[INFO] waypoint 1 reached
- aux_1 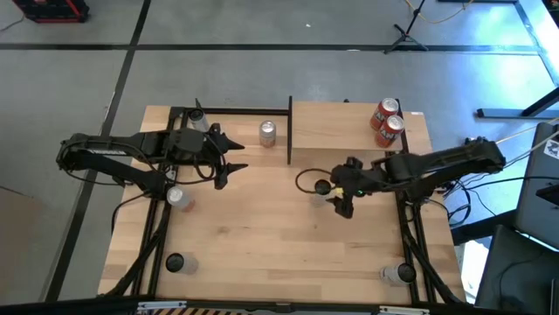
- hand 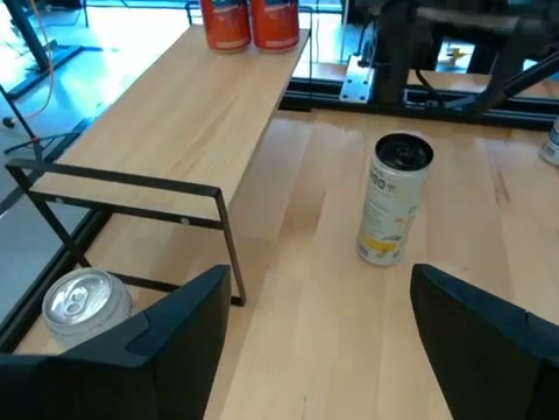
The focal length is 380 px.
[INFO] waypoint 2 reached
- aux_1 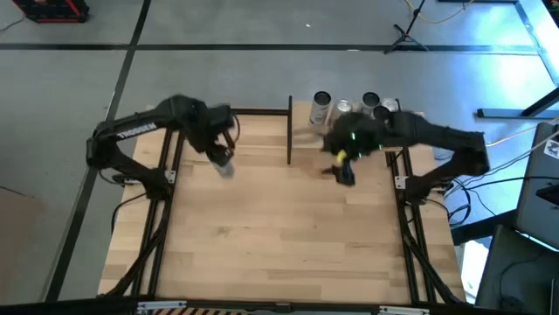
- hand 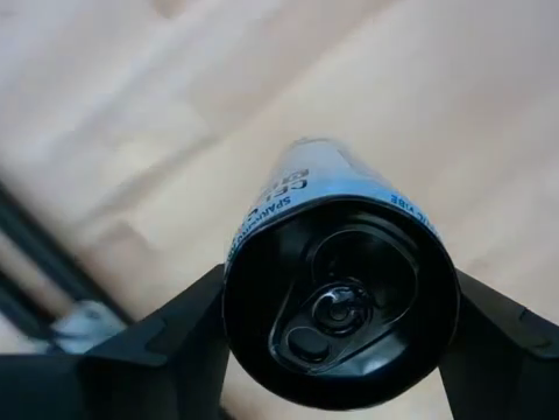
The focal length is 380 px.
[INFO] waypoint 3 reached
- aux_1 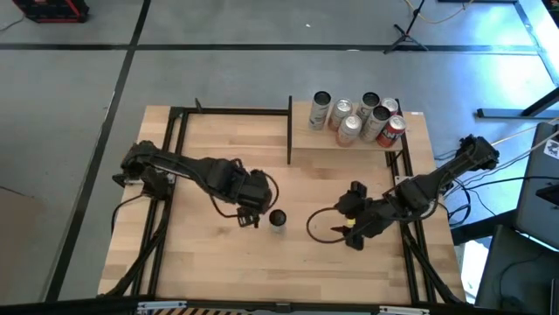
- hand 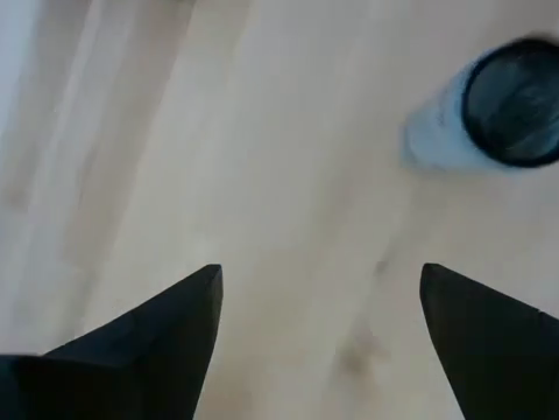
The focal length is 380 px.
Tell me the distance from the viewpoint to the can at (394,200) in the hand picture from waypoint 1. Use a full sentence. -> Measured from the camera, the can at (394,200) in the hand picture from waypoint 1 is 36.6 cm away.
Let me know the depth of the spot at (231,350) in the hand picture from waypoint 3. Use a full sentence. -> The picture puts the spot at (231,350) in the hand picture from waypoint 3 at a depth of 35.0 cm.
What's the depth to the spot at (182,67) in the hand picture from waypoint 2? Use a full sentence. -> The camera's distance to the spot at (182,67) in the hand picture from waypoint 2 comes out to 29.9 cm.
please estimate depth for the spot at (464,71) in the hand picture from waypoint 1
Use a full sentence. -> From where the picture was taken, the spot at (464,71) in the hand picture from waypoint 1 is about 75.2 cm away.
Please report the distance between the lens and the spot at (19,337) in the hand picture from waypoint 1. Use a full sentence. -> The estimated depth of the spot at (19,337) in the hand picture from waypoint 1 from the camera is 41.0 cm.
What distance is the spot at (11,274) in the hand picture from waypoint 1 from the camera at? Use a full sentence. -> The estimated depth of the spot at (11,274) in the hand picture from waypoint 1 from the camera is 150.2 cm.
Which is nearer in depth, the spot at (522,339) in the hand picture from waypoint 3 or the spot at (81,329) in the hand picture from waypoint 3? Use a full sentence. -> Weighing the spot at (522,339) in the hand picture from waypoint 3 against the spot at (81,329) in the hand picture from waypoint 3 for camera distance, the nearer is the spot at (522,339) in the hand picture from waypoint 3.
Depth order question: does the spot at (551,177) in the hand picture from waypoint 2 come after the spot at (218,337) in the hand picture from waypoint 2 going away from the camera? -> yes
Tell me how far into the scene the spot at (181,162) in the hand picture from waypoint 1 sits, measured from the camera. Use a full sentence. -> The camera sees the spot at (181,162) in the hand picture from waypoint 1 at a depth of 37.6 cm.
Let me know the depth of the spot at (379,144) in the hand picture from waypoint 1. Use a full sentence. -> Measured from the camera, the spot at (379,144) in the hand picture from waypoint 1 is 36.4 cm away.
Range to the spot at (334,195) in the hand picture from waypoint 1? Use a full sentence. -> The z-distance from the camera to the spot at (334,195) in the hand picture from waypoint 1 is 53.9 cm.
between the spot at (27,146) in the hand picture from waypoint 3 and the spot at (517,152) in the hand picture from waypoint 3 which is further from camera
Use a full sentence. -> Of the spot at (27,146) in the hand picture from waypoint 3 and the spot at (517,152) in the hand picture from waypoint 3, the one with the larger depth is the spot at (27,146) in the hand picture from waypoint 3.
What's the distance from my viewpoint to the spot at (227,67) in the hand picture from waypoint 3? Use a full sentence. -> The picture puts the spot at (227,67) in the hand picture from waypoint 3 at a depth of 32.5 cm.
